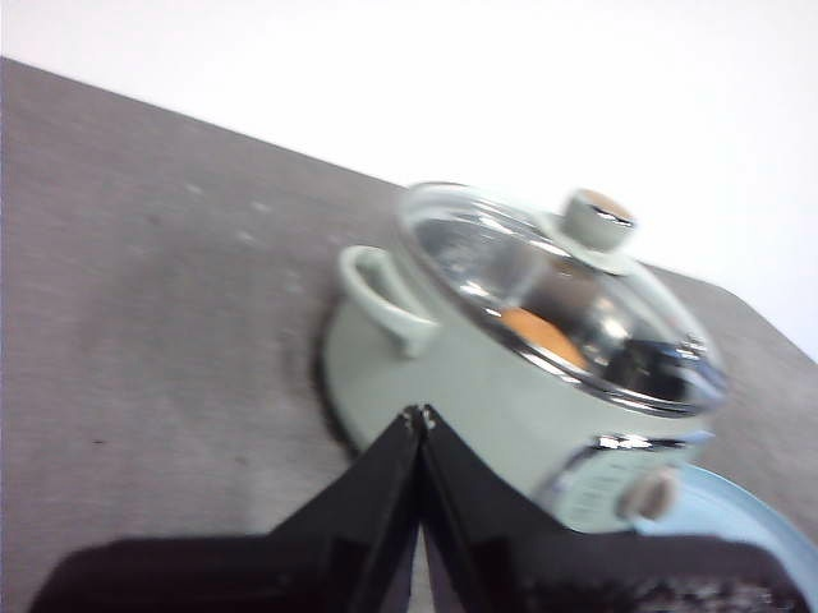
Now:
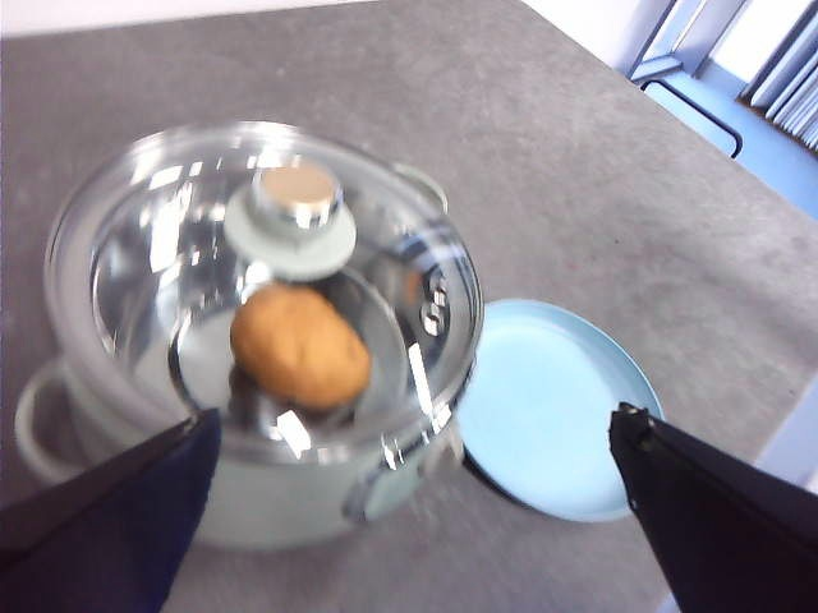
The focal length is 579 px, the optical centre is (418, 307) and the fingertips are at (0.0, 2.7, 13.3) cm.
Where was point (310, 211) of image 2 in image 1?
[614, 214]
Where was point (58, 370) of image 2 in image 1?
[375, 255]
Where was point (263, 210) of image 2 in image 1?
[579, 200]
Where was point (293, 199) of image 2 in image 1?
[603, 203]
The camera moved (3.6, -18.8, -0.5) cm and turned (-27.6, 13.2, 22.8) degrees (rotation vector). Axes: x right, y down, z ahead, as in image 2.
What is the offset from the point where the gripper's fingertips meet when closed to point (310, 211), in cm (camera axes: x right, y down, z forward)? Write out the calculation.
In image 1: (614, 214)
Lens distortion: small
With the camera's turn undone = (614, 214) rotated by (27.6, -13.2, -22.8) degrees = (381, -168)
Shift in y = -168 - 211 = -379 px
Pixels from centre = -168 - 307 = -475 px
Depth = (focal length × move down - pixels from centre × move ahead) / shift = (579 × (-18.8) - (-475) × (-0.5)) / (-379) = (-10885.2 - 237.5) / (-379) = -11122.7 / (-379) = 29.3 cm
Right of the camera = (x - centre x) × depth / focal length = (310 - 418) × 29.3 / 579 = -5.5 cm
Down from the camera = (y - centre y) × depth / focal length = (211 - 307) × 29.3 / 579 = -4.9 cm
From the fingertips = (right, down, depth) - fingertips = (-5.5, -4.9, 29.3) - (0.0, 2.7, 13.3) = (-5.5, -7.6, 16.0) cm
Is that point where the fingertips would close? no
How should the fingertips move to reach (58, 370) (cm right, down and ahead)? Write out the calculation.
In image 1: (375, 255)
Lens distortion: small
With the camera's turn undone = (375, 255) rotated by (27.6, -13.2, -22.8) degrees = (131, -11)
Shift in y = -11 - 370 = -381 px
Pixels from centre = -11 - 307 = -318 px
Depth = (focal length × move down - pixels from centre × move ahead) / shift = (579 × (-18.8) - (-318) × (-0.5)) / (-381) = (-10885.2 - 159) / (-381) = -11044.2 / (-381) = 29.0 cm
Right of the camera = (x - centre x) × depth / focal length = (58 - 418) × 29.0 / 579 = -18.0 cm
Down from the camera = (y - centre y) × depth / focal length = (370 - 307) × 29.0 / 579 = 3.2 cm
From the fingertips = (right, down, depth) - fingertips = (-18.0, 3.2, 29.0) - (0.0, 2.7, 13.3) = (-18.0, 0.5, 15.7) cm
Is that point where the fingertips would close? no
